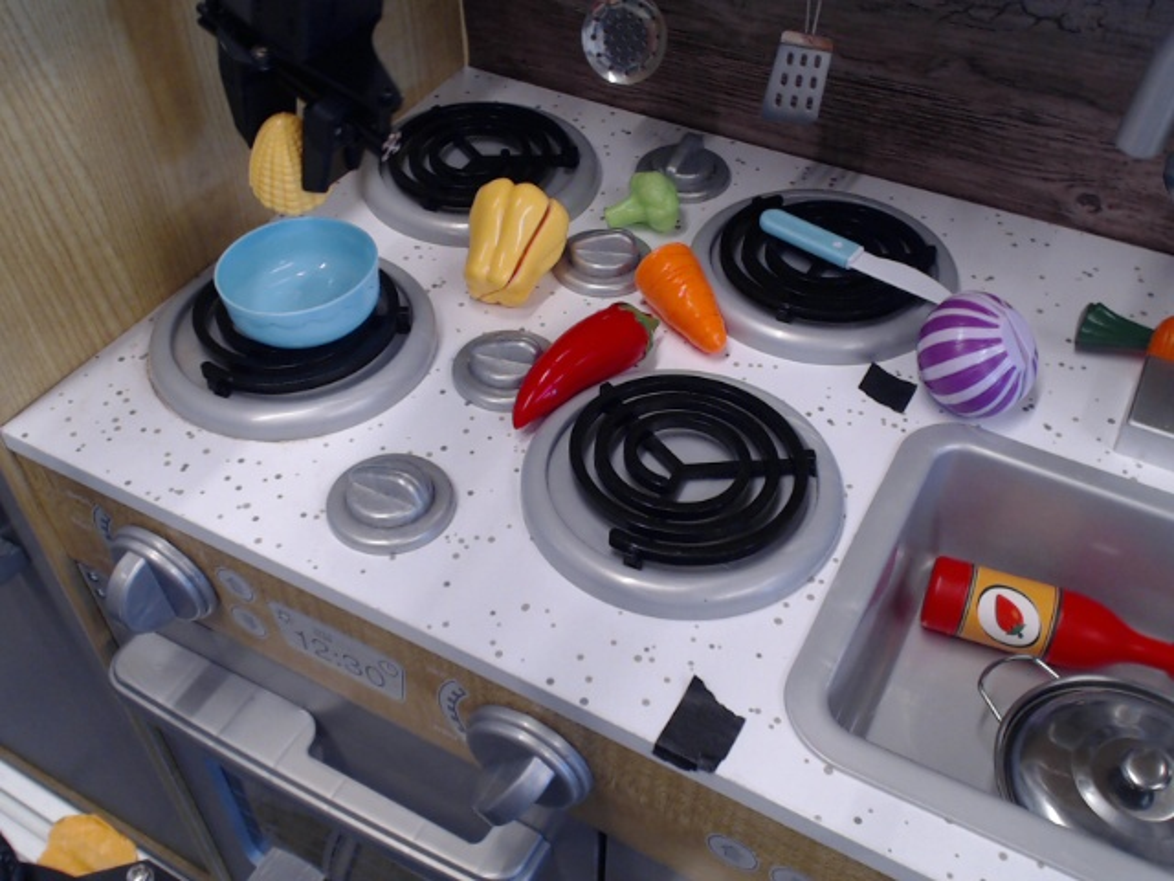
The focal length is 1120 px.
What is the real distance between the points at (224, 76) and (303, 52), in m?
0.06
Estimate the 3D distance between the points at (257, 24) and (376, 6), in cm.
4.7
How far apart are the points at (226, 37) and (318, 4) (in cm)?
5.6
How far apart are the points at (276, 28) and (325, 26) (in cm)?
1.8
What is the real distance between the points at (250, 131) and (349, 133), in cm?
6.2
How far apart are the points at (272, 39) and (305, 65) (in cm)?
1.7
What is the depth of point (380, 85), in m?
0.42
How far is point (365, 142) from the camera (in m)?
0.44
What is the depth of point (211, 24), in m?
0.46
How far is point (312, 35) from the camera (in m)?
0.42
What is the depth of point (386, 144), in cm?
43.8
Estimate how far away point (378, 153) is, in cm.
44.1
